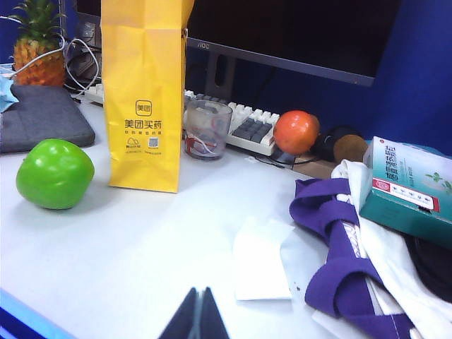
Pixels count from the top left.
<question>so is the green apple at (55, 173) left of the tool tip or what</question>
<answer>Yep</answer>
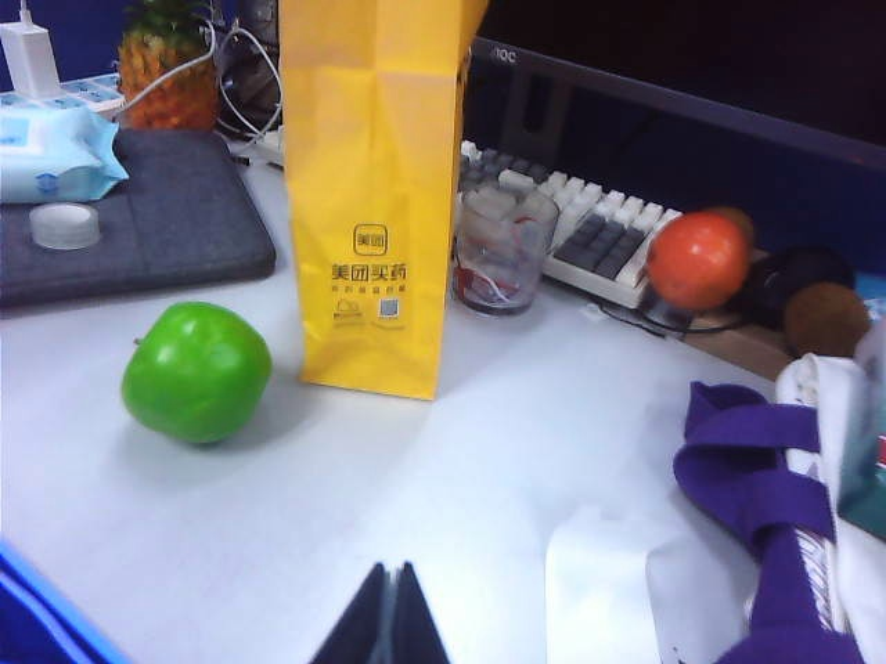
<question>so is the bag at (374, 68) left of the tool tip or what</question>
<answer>Yep</answer>
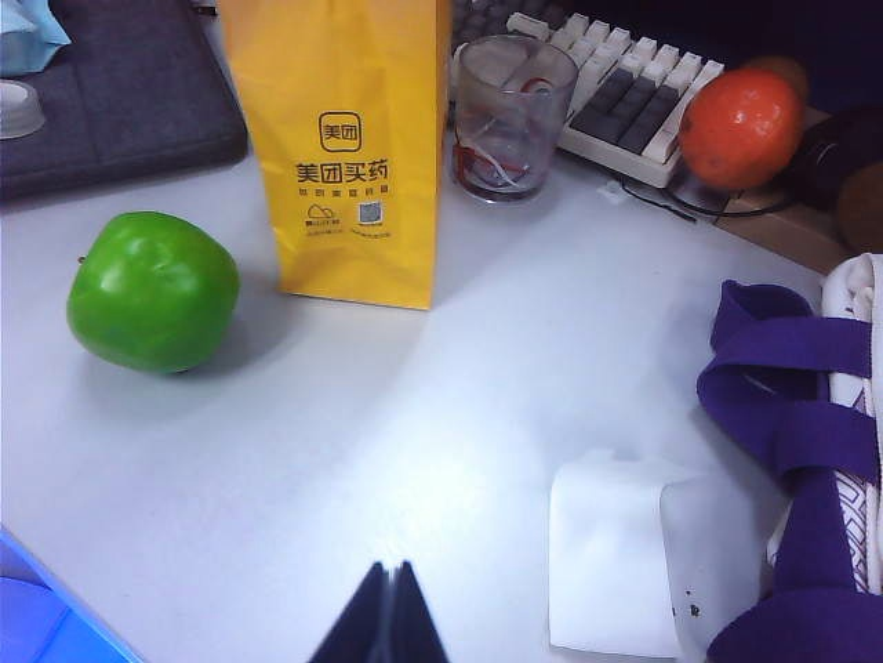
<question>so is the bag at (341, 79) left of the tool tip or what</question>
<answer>Yep</answer>
